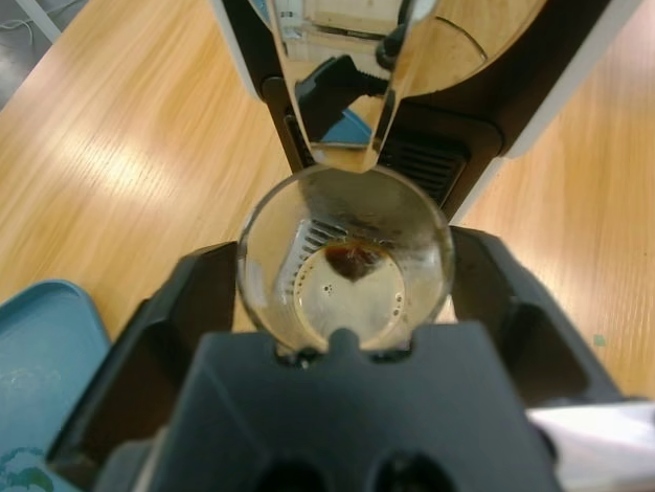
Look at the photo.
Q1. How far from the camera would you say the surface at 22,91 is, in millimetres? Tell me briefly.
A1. In camera coordinates, the surface at 22,91 has a depth of 297 millimetres.

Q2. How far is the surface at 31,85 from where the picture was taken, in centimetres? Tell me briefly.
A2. The camera sees the surface at 31,85 at a depth of 29.9 centimetres.

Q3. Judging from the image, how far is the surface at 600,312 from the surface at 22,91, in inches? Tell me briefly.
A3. The 3D distance between the surface at 600,312 and the surface at 22,91 comes to 20.1 inches.

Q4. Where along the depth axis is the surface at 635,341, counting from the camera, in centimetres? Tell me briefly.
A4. The estimated depth of the surface at 635,341 from the camera is 18.1 centimetres.

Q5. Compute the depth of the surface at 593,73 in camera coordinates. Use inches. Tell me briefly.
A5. The surface at 593,73 lies at roughly 10.1 inches from the camera.

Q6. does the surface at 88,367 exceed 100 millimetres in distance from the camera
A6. Yep.

